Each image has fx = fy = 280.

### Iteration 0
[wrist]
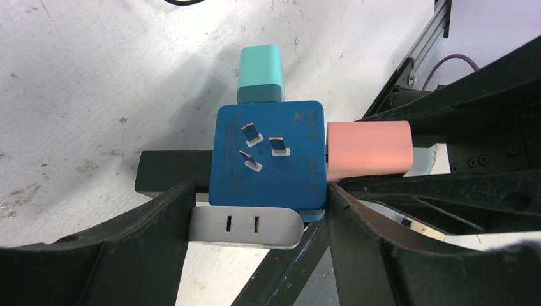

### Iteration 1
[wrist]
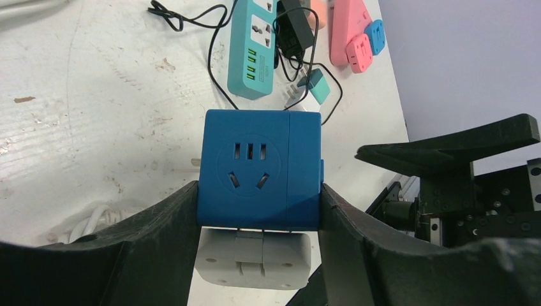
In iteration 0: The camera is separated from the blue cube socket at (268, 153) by 14 cm.
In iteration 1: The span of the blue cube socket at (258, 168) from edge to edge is 6 cm.
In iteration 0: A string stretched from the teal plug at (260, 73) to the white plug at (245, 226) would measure 9 cm.
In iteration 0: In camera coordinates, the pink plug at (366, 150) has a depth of 14 cm.
